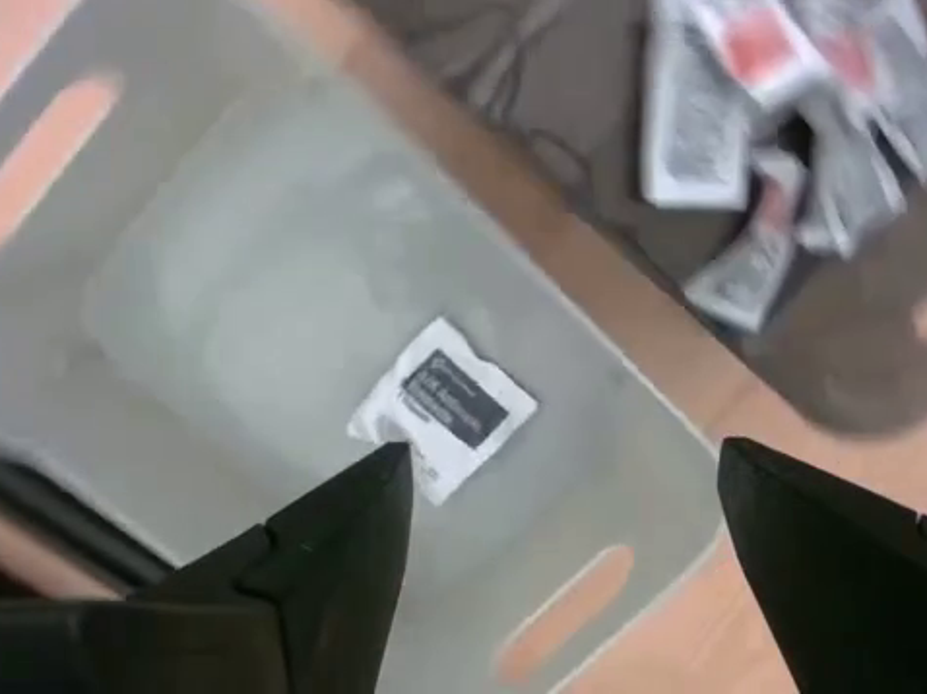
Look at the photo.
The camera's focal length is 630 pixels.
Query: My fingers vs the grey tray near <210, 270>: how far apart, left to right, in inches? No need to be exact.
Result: left by 4 inches
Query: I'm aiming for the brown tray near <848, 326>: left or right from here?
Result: right
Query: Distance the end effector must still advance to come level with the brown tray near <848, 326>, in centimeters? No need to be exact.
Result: 13 centimeters
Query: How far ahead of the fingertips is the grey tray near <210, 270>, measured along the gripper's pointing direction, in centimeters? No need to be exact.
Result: 12 centimeters
